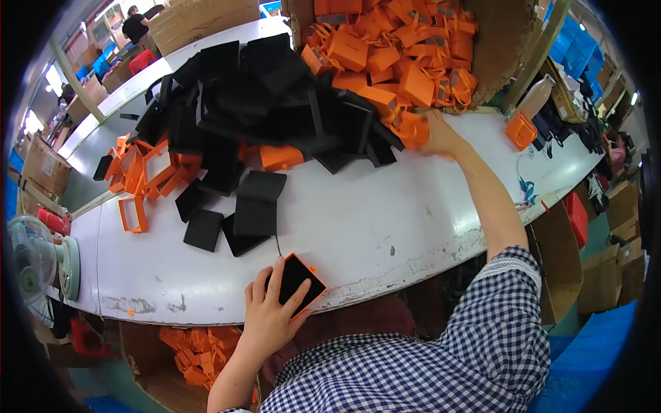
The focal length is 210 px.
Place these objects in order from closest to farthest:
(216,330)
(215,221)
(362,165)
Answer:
(215,221)
(362,165)
(216,330)

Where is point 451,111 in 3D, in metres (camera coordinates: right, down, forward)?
(0.367, -0.275, 0.530)

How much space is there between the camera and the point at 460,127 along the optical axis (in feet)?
1.73

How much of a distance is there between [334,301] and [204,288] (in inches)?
10.43

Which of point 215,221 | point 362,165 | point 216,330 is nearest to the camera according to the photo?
point 215,221

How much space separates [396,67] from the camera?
1.635 ft

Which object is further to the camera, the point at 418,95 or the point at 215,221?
the point at 418,95

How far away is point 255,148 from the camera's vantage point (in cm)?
44.3

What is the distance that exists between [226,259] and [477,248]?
0.54m

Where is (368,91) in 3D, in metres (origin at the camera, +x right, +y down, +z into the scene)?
(0.083, -0.243, 0.422)

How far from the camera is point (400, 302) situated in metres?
0.47

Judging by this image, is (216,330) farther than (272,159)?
Yes

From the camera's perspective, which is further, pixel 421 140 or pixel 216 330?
pixel 216 330

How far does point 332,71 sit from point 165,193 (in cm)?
50.5

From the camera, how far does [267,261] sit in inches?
15.02

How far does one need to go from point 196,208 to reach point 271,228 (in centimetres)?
19.1

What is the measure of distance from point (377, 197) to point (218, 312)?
40.7 cm

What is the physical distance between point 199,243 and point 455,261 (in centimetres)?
54.3

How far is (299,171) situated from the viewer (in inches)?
17.84

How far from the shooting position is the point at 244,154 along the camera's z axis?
426 mm

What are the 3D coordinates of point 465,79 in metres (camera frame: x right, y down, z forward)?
(0.375, -0.341, 0.432)

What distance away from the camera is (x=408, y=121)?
0.46 metres

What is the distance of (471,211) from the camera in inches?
16.75
